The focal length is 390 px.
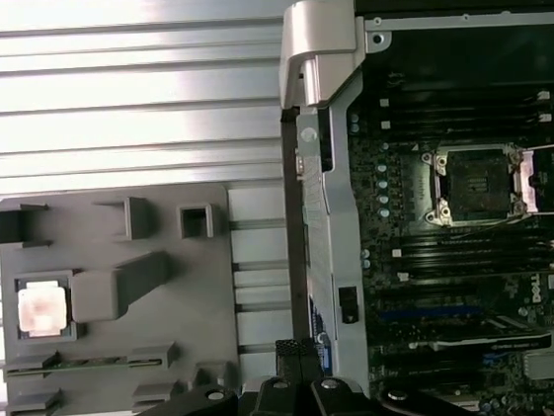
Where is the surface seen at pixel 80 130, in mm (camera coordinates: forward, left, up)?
(379, 192, 75)

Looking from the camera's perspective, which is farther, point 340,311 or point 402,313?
point 402,313

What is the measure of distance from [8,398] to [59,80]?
30.7 centimetres

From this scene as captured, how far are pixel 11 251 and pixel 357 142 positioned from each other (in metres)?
0.34

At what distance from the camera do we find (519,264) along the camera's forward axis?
36.3 cm

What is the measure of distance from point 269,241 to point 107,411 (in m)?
0.22

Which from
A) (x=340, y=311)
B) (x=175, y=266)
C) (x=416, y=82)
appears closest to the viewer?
(x=340, y=311)

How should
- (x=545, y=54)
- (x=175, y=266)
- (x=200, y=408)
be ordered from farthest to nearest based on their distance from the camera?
(x=175, y=266) → (x=545, y=54) → (x=200, y=408)

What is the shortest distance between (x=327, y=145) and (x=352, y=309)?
3.66 inches

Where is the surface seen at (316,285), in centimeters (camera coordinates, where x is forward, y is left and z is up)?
(28.8, -2.9, -5.6)

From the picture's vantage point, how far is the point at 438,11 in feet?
0.70

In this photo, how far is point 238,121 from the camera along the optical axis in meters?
0.38

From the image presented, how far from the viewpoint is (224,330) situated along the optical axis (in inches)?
14.71

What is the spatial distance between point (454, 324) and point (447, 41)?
22.0 cm

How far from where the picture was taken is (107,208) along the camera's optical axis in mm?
372

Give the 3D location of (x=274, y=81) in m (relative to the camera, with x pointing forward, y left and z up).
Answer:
(0.384, 0.003, 0.124)

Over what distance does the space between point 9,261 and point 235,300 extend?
0.716 ft

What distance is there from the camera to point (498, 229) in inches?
14.33

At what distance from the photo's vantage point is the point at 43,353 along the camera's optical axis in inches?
14.40

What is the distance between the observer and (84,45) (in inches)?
14.97

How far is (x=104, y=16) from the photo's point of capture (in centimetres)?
38.1

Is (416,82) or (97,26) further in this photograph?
(97,26)
